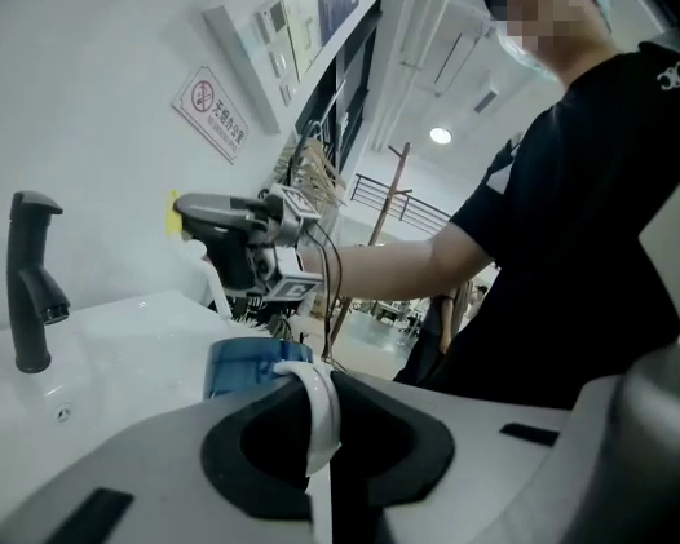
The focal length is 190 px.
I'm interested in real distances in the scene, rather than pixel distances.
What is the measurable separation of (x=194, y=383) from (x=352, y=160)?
4.53 meters

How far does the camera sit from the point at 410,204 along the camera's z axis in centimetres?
477.0

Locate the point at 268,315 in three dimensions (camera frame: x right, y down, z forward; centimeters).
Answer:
(-23.9, 14.9, 61.9)

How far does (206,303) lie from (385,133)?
4948 mm

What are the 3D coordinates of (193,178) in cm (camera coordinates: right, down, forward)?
(-31.5, -20.8, 33.4)

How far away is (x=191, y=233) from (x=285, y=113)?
21.86 inches

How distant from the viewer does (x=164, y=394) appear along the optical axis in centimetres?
16.2

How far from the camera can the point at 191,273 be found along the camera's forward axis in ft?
1.44

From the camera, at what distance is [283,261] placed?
0.21 meters

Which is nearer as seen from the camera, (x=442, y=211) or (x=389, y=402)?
(x=389, y=402)

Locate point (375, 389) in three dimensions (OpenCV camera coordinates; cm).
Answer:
(1.7, 5.4, 8.2)

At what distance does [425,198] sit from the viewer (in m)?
4.39

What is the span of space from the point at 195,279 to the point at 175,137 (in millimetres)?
366

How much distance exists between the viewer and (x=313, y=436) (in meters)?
0.08

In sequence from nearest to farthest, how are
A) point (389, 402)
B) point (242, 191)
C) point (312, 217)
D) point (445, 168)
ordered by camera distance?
point (389, 402)
point (312, 217)
point (242, 191)
point (445, 168)

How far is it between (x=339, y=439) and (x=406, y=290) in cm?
25.6

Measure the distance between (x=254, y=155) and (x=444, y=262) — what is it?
0.60 metres

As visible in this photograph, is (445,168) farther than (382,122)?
Yes

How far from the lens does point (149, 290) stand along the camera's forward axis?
11.86 inches

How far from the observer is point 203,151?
0.33 meters

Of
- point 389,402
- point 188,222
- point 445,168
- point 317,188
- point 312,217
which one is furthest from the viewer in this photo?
point 445,168

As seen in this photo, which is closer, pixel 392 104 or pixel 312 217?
pixel 312 217

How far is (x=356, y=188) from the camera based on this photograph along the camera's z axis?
186.77 inches
